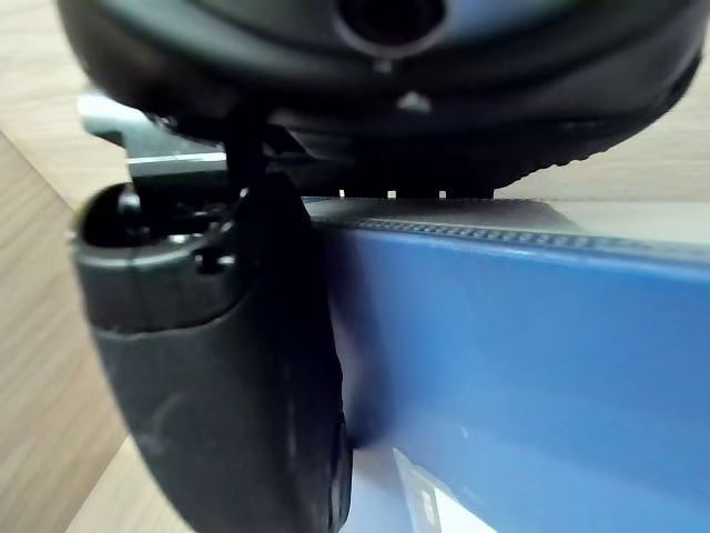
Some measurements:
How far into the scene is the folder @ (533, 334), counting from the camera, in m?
0.053 metres

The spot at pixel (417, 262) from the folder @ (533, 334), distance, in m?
0.022 metres

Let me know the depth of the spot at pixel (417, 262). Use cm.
6.2 centimetres

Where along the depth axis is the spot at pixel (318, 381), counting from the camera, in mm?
75 millimetres

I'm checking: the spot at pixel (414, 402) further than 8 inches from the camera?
No

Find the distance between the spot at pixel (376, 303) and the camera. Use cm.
7.3 centimetres

